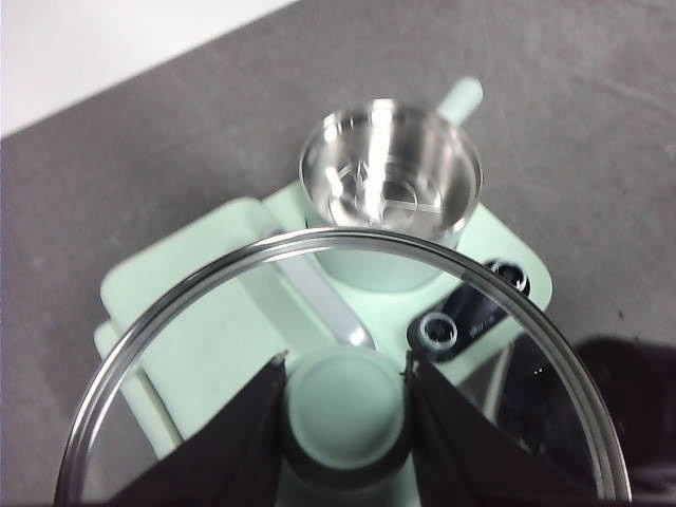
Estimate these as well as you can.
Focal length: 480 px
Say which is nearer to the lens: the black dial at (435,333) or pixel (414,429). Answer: Pixel (414,429).
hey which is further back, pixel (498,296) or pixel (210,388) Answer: Pixel (210,388).
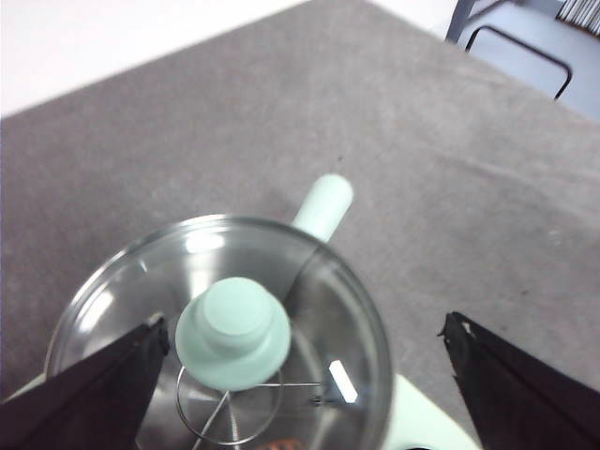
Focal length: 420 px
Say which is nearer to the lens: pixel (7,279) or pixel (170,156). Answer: Pixel (7,279).
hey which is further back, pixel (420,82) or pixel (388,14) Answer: Pixel (388,14).
